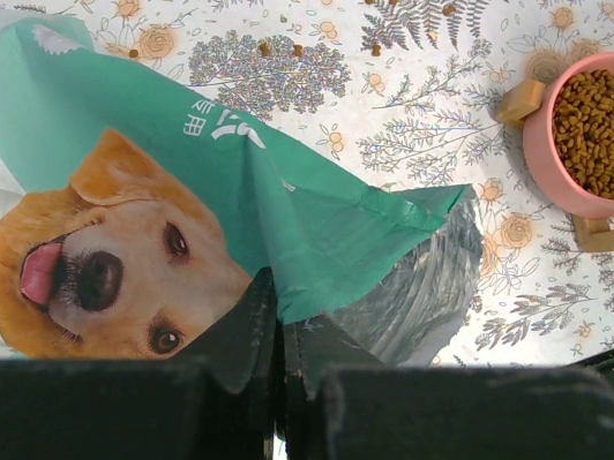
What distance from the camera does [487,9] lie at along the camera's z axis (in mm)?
433

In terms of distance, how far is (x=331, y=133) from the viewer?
405 millimetres

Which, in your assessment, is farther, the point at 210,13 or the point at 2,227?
the point at 210,13

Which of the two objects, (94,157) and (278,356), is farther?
(94,157)

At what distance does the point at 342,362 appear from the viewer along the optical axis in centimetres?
8.1

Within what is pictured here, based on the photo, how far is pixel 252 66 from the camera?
1.323ft

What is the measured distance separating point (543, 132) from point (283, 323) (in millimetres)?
339

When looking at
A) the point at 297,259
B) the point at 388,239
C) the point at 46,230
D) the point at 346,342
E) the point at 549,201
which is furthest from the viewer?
the point at 549,201

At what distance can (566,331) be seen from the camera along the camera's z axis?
1.351 feet

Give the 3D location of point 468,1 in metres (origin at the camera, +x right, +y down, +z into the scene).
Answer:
(0.141, -0.200, 0.432)

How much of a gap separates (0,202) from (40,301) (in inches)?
1.78

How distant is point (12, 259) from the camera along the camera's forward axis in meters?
0.18

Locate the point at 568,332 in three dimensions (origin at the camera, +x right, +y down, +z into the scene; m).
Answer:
(0.213, 0.083, 0.412)

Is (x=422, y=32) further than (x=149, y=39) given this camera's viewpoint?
Yes

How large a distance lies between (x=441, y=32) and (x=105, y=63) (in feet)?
1.07

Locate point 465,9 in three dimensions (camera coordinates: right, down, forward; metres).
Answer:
(0.138, -0.192, 0.431)

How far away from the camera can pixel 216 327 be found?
0.10 metres

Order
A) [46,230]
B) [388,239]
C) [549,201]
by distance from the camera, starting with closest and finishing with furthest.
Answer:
[388,239] < [46,230] < [549,201]

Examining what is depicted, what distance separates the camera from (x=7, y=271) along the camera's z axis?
0.18m

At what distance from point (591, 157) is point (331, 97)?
20.4cm

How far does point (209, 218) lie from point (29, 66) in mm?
108

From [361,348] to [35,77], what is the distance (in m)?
0.18

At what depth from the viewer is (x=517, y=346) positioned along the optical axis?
406mm
